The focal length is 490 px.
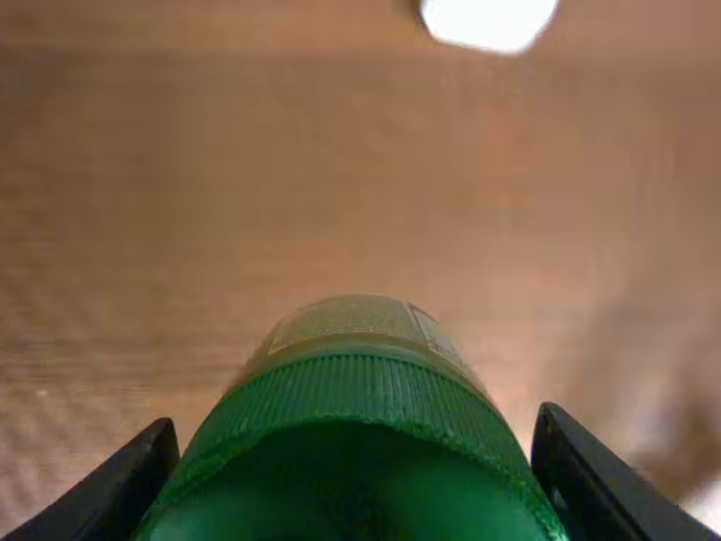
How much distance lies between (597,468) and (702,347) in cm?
46.9

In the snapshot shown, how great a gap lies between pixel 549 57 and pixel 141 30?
0.350 m

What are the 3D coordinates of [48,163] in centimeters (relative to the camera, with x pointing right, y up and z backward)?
(-25.3, 8.7, -38.4)

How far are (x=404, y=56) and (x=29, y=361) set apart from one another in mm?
400

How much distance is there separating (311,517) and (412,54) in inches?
16.58

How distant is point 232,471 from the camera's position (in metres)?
0.066

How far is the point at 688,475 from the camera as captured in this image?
1.453ft

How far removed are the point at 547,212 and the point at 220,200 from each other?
0.282 m

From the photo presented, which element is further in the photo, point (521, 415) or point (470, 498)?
point (521, 415)

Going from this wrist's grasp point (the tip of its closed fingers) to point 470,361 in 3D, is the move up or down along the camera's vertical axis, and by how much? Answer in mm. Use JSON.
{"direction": "down", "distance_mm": 44}

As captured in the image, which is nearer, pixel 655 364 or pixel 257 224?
pixel 257 224

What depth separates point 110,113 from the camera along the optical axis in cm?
39.1

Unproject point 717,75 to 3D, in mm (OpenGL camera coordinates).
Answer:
(327, 178, -454)

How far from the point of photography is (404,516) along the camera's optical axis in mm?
64

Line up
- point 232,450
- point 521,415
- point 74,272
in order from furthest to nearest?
point 521,415, point 74,272, point 232,450

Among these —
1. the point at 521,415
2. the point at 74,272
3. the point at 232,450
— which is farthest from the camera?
the point at 521,415

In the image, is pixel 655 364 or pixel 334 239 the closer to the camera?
pixel 334 239

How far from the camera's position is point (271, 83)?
0.407 meters

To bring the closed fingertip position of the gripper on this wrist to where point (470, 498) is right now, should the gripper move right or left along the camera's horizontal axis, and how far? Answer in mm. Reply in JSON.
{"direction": "right", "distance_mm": 19}

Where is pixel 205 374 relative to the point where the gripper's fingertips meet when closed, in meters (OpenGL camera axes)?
(-0.124, -0.052, -0.300)

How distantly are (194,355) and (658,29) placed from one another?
0.501 meters

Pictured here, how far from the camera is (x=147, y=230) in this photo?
1.288 feet

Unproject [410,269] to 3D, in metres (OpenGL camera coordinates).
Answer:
(0.042, 0.001, -0.418)

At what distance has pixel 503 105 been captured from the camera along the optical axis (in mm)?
430

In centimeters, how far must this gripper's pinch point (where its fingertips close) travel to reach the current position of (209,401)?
33.1

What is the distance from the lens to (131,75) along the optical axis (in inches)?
15.50

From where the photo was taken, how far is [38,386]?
0.380 metres
